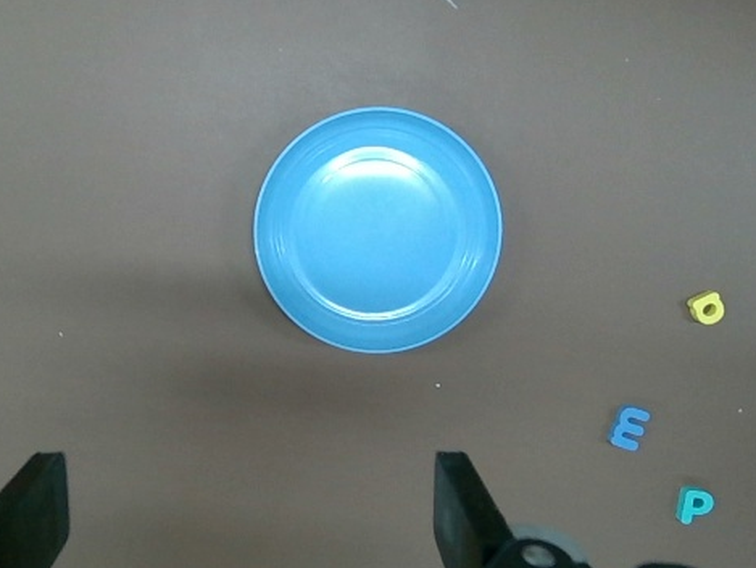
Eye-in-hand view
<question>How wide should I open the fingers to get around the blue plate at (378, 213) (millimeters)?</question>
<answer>Roughly 198 mm</answer>
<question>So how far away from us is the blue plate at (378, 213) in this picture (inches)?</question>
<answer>Roughly 20.3 in</answer>
